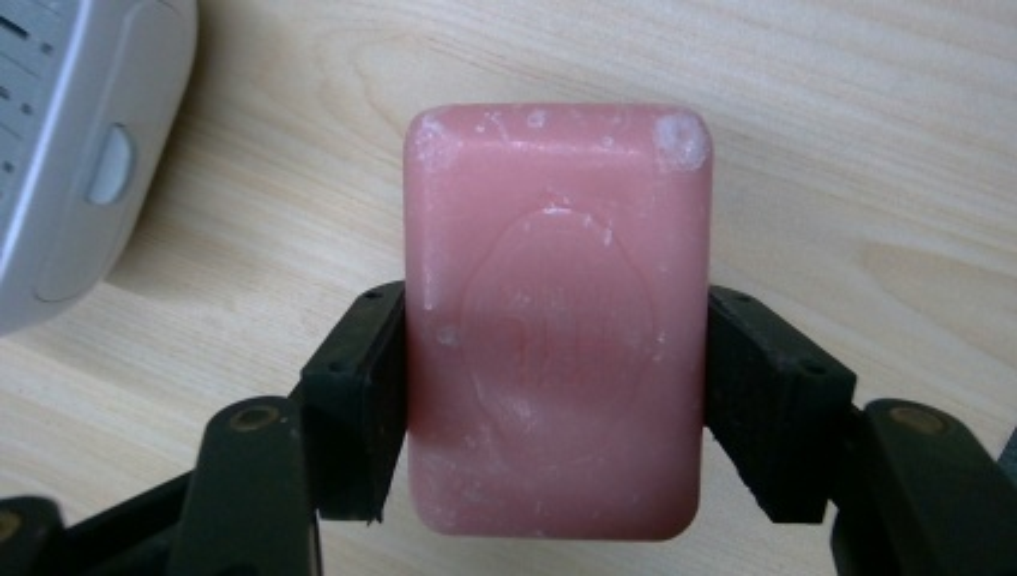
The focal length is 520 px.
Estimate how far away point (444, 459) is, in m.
0.09
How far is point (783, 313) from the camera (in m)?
0.15
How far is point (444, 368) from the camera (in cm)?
8.5
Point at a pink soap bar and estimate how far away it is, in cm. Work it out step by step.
Position in the image: (560, 190)
Endpoints: (558, 106), (558, 536)
Size in pixels = 536 - 106 = 430 px
Real size ~ 7.0 cm
Depth = focal length * real size / size in pixels = 520 * 7.0 / 430 = 8.5 cm
